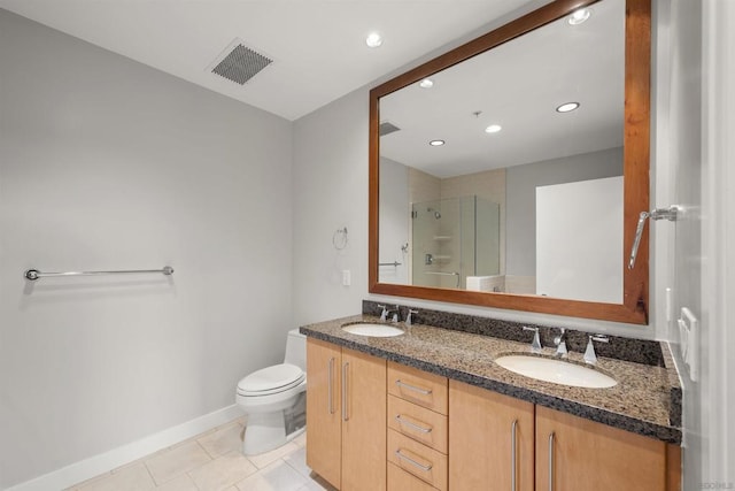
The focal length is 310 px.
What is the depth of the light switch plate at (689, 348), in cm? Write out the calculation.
Opposite edges: (686, 307), (692, 381)
True size ~ 14.1 cm
Apparent size = sqrt((692 - 686)**2 + (381 - 307)**2) = 74 px
Distance = focal length * true size / apparent size = 310 * 14.1 / 74 = 59.1 cm
